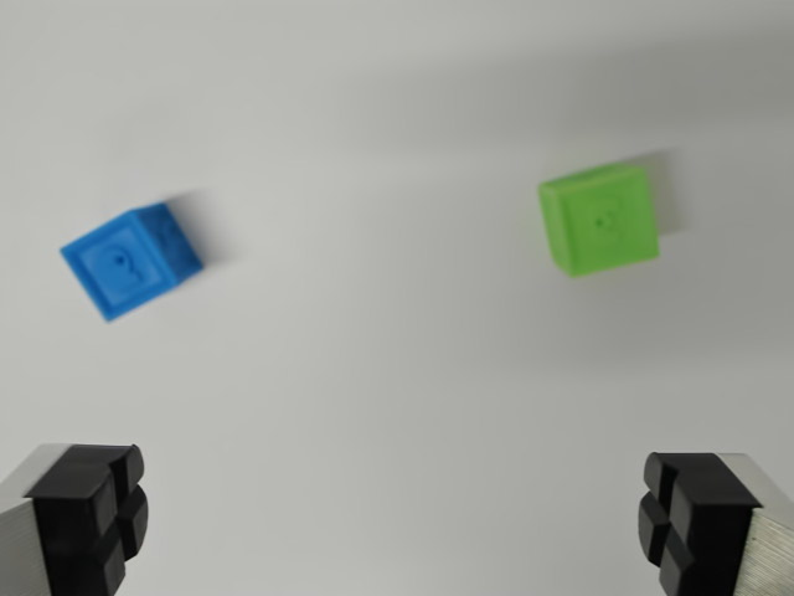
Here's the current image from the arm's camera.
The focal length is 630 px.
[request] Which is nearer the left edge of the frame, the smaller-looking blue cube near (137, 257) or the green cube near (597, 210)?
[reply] the smaller-looking blue cube
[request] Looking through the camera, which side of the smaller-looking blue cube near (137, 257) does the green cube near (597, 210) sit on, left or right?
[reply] right
